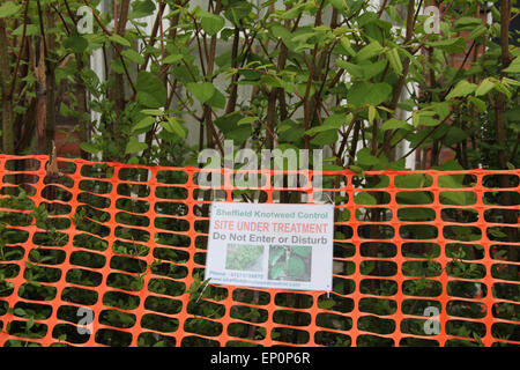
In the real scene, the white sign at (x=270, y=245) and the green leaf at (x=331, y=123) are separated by 33 centimetres, point to point.
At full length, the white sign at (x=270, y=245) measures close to 30 centimetres.
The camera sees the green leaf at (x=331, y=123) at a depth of 187 centimetres.
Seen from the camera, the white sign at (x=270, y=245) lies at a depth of 188 centimetres.
